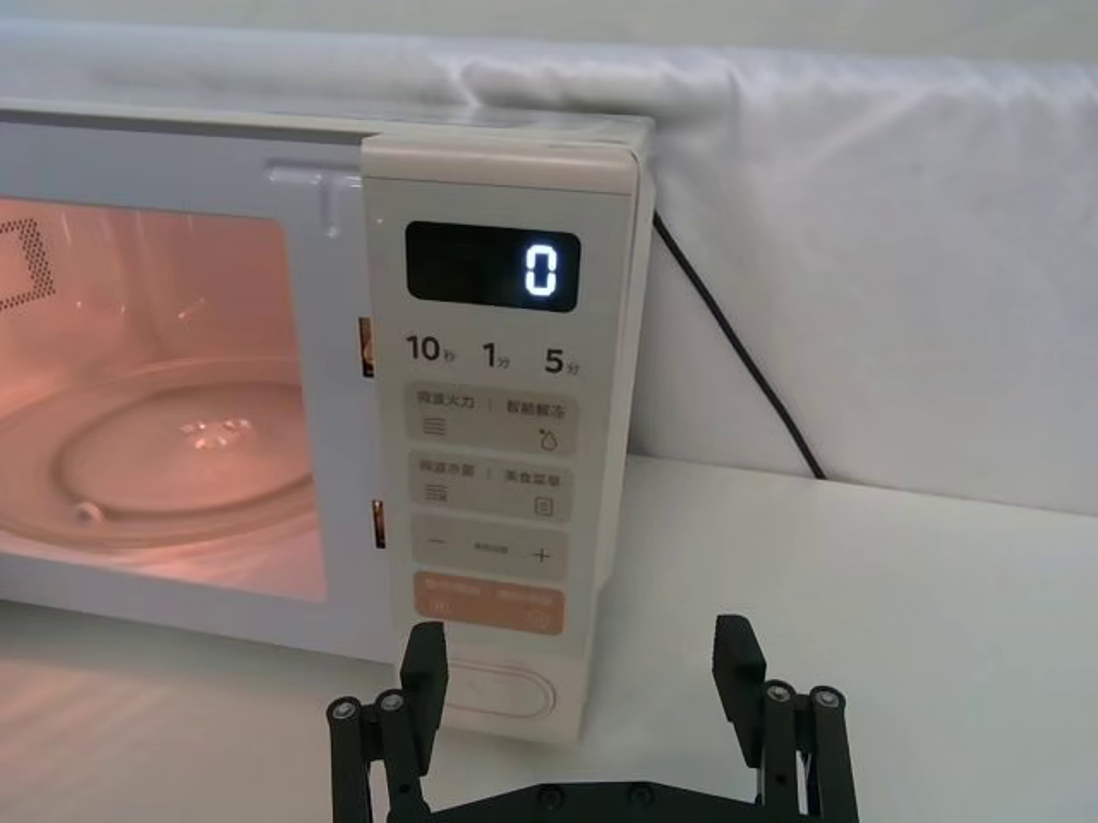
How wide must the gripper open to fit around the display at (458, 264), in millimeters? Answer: 24 mm
